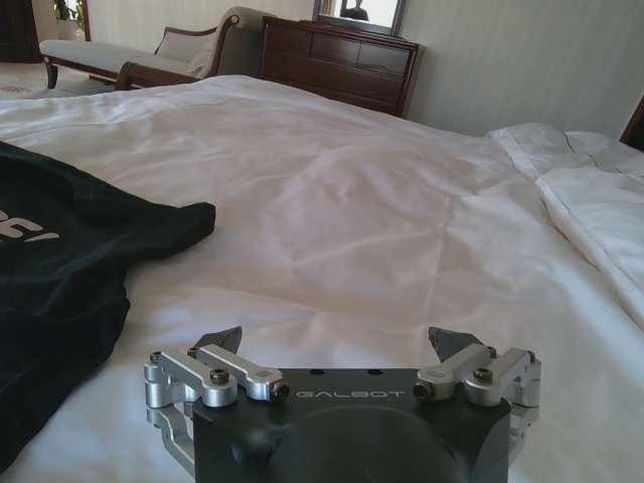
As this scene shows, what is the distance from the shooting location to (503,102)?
3.02 m

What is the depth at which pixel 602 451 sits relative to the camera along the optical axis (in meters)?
0.28

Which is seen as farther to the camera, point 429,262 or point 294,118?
point 294,118

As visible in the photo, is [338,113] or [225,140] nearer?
[225,140]

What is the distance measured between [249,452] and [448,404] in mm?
62

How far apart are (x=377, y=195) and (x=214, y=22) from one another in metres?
3.56

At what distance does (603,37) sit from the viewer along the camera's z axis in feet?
8.79

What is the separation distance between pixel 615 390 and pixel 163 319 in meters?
0.39

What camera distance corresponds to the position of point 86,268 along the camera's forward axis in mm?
334

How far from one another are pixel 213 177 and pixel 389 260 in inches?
11.98

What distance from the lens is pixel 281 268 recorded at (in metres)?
0.44

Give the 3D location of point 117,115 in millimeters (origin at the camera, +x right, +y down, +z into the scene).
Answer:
(-420, -272, 819)

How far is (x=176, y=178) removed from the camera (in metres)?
0.58

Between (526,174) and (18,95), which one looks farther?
(18,95)

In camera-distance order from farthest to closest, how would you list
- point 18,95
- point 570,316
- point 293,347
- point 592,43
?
1. point 18,95
2. point 592,43
3. point 570,316
4. point 293,347

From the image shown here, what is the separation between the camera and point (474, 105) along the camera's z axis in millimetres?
3091

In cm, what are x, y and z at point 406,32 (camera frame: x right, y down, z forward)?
(68.8, -165.1, 304.2)

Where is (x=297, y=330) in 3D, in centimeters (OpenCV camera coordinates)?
(-1.7, 7.1, 32.7)

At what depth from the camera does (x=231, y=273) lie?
419 mm

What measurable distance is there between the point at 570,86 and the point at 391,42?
1359mm

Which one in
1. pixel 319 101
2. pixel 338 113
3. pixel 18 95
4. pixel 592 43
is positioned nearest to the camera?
pixel 338 113

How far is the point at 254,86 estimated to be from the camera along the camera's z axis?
1384 mm

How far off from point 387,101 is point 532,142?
1808 mm
